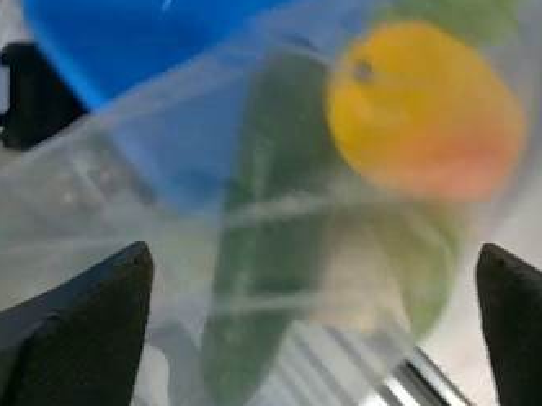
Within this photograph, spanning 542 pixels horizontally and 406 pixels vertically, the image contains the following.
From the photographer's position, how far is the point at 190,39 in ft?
1.842

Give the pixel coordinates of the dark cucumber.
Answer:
(257, 230)

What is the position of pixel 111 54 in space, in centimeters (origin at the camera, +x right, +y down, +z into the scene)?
(-12.8, -11.9, 50.8)

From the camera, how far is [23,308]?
4.18 inches

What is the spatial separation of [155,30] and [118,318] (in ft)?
1.533

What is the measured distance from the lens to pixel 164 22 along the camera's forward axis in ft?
1.860

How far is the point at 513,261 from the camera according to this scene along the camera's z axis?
0.132 meters

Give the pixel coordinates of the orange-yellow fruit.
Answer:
(423, 111)

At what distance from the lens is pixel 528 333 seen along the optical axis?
115 mm

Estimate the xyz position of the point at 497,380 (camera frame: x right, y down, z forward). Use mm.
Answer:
(49, 38, 138)

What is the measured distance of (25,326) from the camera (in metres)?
0.097

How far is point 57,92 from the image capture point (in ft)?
1.811

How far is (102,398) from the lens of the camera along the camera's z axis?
4.73 inches
